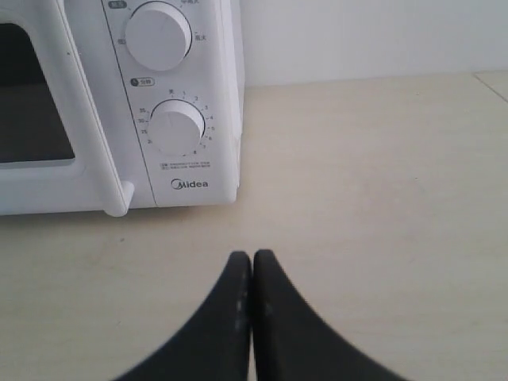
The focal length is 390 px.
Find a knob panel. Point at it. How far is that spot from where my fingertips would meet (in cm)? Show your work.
Where the fingertips would meet: at (250, 277), depth ≈ 12.0 cm
Knob panel: at (176, 127), depth ≈ 32.1 cm
Forward = object depth − fingertip depth = 32.1 − 12.0 = 20.1 cm
Right of the fingertips ≈ -6.1 cm
Down from the fingertips ≈ -7.0 cm
Total distance = √(forward² + right² + down²) = √(20.1² + (-6.1)² + (-7.0)²) = 22.1 cm
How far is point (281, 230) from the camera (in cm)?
37.6
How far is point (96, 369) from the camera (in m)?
0.273
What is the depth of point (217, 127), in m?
0.339
